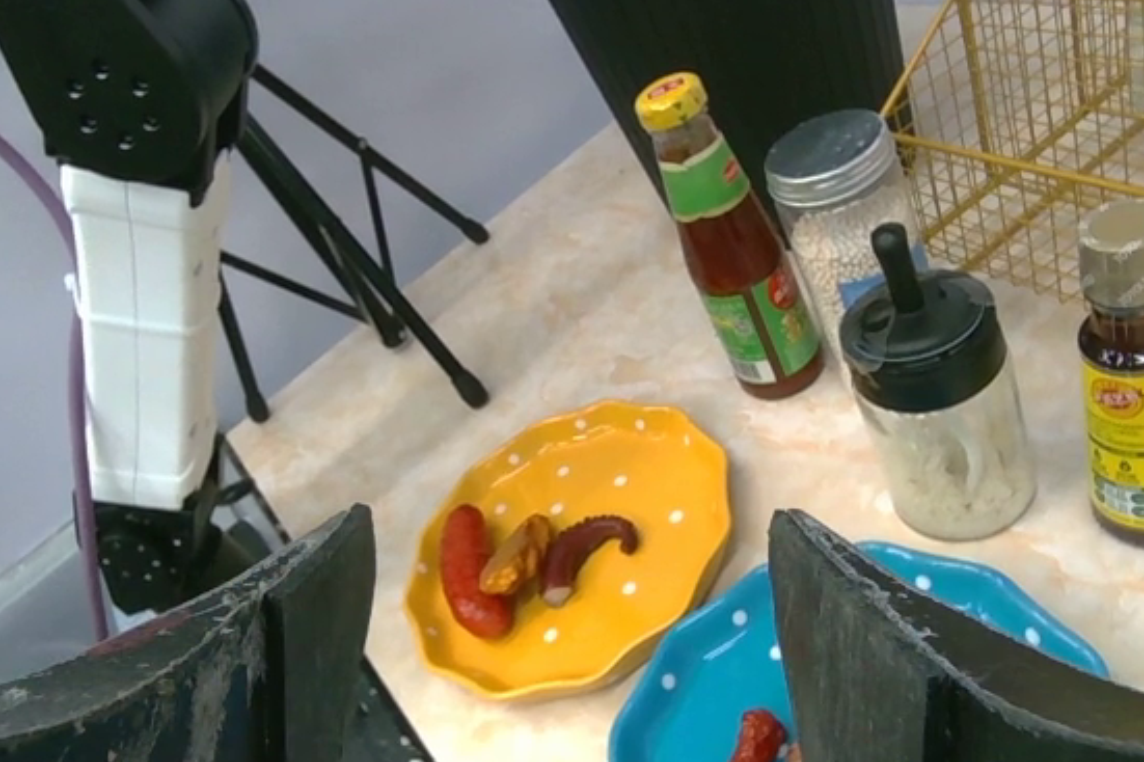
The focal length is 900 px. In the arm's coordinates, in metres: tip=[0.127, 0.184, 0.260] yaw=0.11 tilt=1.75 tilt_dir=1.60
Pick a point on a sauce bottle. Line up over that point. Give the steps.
Sauce bottle: at (731, 248)
Where the gripper would land: below the image
Error right in the image ≈ 0.020 m
Error up in the image ≈ 0.303 m
Image right, in the arm's axes = (cos(yaw), sin(yaw)) = (cos(0.11), sin(0.11)) = (0.994, 0.110)
Image up, in the arm's axes = (-sin(yaw), cos(yaw)) = (-0.110, 0.994)
Move = error right × image right + error up × image up = 0.020 × (0.994, 0.110) + 0.303 × (-0.110, 0.994) = (-0.013, 0.303) m
New position = tip + move = (0.127, 0.184) + (-0.013, 0.303) = (0.114, 0.487) m
Distance to move = √((-0.013)² + 0.303²) = 0.303 m
Lined up before moving (within 0.02 m)? 0.303 ≥ 0.02, so no
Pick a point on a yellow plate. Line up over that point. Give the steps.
Yellow plate: at (615, 457)
Where the gripper would land: below the image
Error right in the image ≈ -0.088 m
Error up in the image ≈ 0.294 m
Image right, in the arm's axes = (cos(yaw), sin(yaw)) = (cos(0.11), sin(0.11)) = (0.994, 0.110)
Image up, in the arm's axes = (-sin(yaw), cos(yaw)) = (-0.110, 0.994)
Move = error right × image right + error up × image up = -0.088 × (0.994, 0.110) + 0.294 × (-0.110, 0.994) = (-0.120, 0.283) m
New position = tip + move = (0.127, 0.184) + (-0.120, 0.283) = (0.007, 0.467) m
Distance to move = √((-0.120)² + 0.283²) = 0.307 m
Lined up before moving (within 0.02 m)? 0.307 ≥ 0.02, so no
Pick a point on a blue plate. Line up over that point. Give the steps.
Blue plate: at (713, 675)
Where the gripper would land: below the image
Error right in the image ≈ -0.046 m
Error up in the image ≈ 0.133 m
Image right, in the arm's axes = (cos(yaw), sin(yaw)) = (cos(0.11), sin(0.11)) = (0.994, 0.110)
Image up, in the arm's axes = (-sin(yaw), cos(yaw)) = (-0.110, 0.994)
Move = error right × image right + error up × image up = -0.046 × (0.994, 0.110) + 0.133 × (-0.110, 0.994) = (-0.060, 0.127) m
New position = tip + move = (0.127, 0.184) + (-0.060, 0.127) = (0.067, 0.311) m
Distance to move = √((-0.060)² + 0.127²) = 0.140 m
Lined up before moving (within 0.02 m)? 0.140 ≥ 0.02, so no
